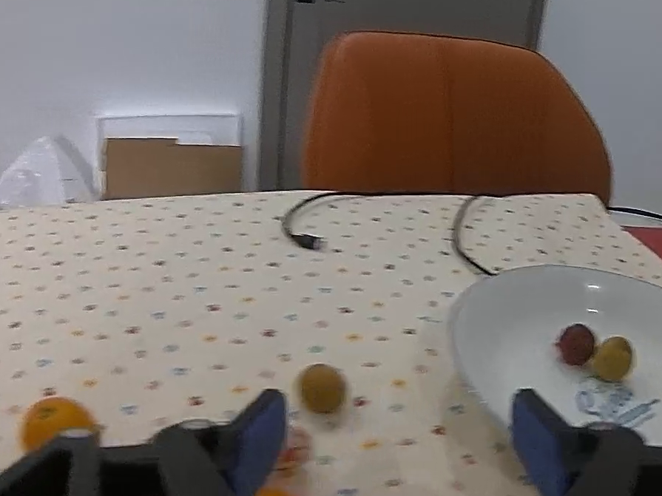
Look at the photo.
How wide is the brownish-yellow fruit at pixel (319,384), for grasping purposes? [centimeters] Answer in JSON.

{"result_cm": 2.5}

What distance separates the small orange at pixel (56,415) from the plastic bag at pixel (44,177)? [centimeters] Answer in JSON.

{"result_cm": 145.0}

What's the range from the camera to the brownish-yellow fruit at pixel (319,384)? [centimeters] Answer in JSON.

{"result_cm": 27.6}

